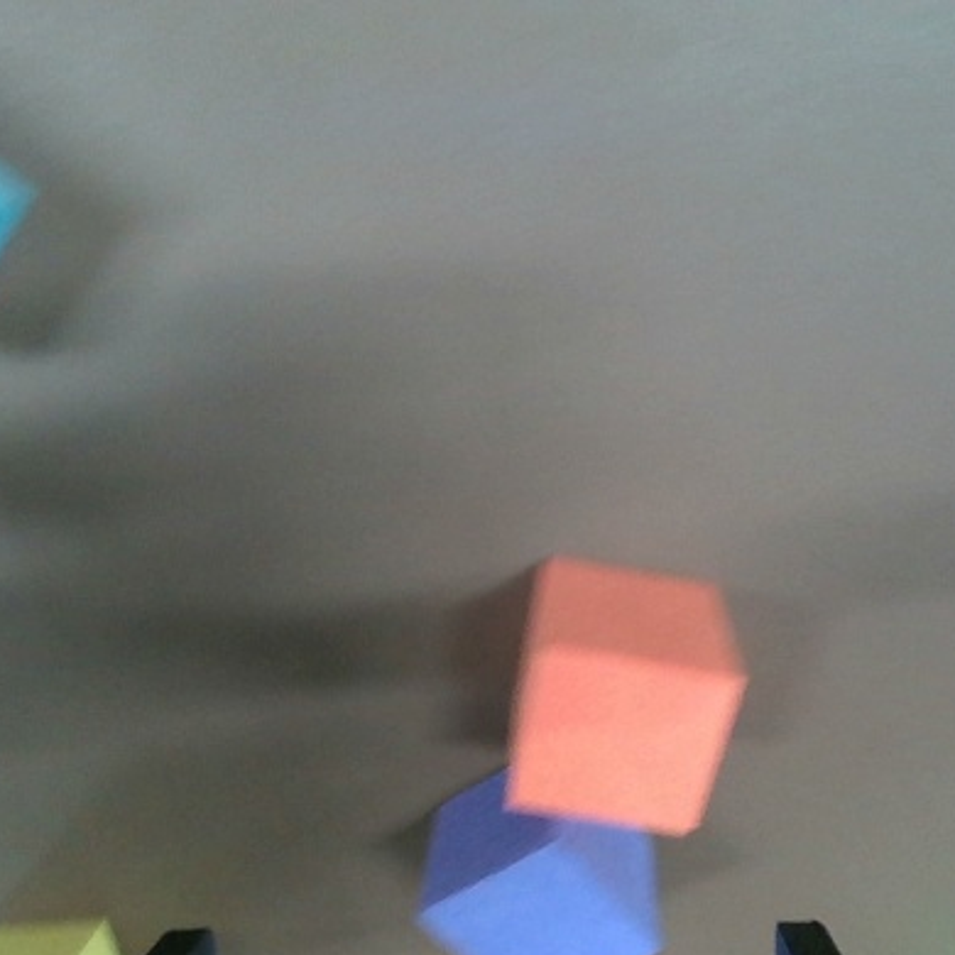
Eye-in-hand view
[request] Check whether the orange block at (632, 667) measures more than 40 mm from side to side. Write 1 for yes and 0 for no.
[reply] 1
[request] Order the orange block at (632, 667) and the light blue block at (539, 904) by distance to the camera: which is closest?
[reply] the orange block
